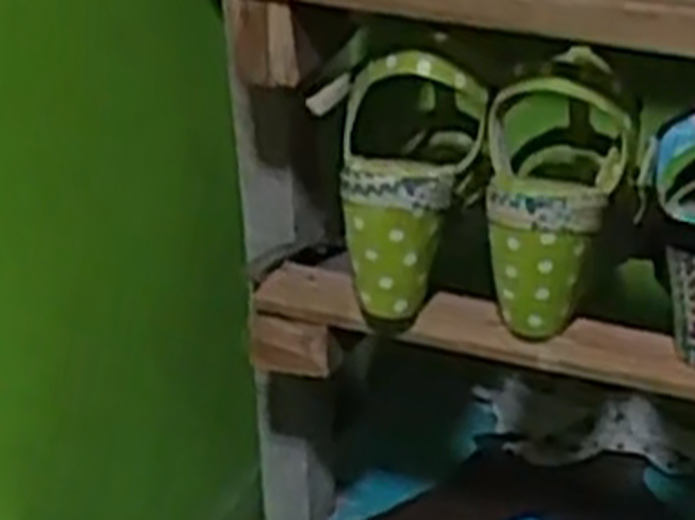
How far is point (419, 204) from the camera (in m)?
0.732
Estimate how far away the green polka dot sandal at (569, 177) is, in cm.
75.2
